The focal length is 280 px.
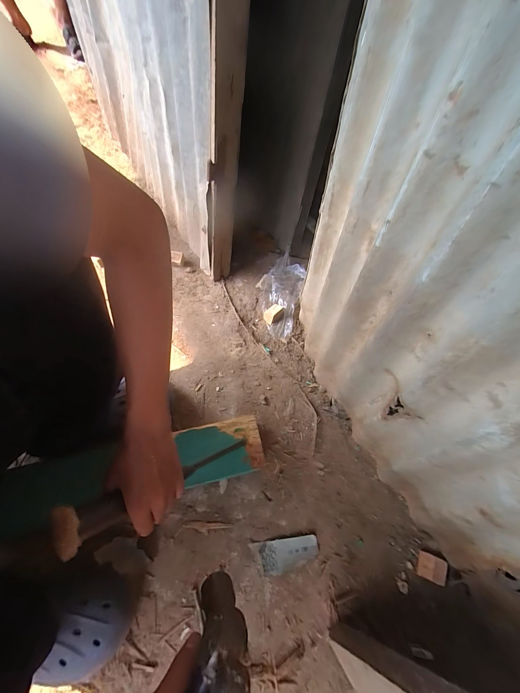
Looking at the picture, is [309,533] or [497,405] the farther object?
[309,533]

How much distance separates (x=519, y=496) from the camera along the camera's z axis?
28.6 centimetres

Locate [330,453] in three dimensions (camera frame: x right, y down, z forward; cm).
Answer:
(13.8, 21.0, 53.9)

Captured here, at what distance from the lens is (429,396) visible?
0.338m

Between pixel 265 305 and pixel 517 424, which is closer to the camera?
pixel 517 424

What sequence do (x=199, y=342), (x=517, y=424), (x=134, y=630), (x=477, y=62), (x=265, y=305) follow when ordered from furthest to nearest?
1. (x=265, y=305)
2. (x=199, y=342)
3. (x=134, y=630)
4. (x=517, y=424)
5. (x=477, y=62)

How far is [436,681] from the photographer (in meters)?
0.246

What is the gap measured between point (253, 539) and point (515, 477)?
0.374 meters

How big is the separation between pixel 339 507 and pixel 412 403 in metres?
0.253

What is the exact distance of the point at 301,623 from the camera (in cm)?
41.2

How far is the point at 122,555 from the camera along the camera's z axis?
1.422ft

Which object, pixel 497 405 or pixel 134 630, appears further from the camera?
pixel 134 630

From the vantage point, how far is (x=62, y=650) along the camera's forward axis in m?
0.350

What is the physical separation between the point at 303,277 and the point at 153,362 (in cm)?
51.5

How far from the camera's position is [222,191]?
1.750 feet

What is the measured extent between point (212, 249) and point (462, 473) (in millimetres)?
618

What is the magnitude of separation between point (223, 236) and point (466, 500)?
64.2 centimetres

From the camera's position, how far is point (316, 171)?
0.709 meters

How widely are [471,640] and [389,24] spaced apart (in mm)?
743

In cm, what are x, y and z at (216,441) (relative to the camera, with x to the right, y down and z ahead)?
(-7.6, 16.5, 47.5)

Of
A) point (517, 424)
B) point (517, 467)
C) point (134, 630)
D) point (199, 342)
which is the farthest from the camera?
point (199, 342)

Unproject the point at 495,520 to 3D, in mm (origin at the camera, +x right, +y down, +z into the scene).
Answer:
(276, 203, 322)

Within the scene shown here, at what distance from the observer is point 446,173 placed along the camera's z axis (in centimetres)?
24.0
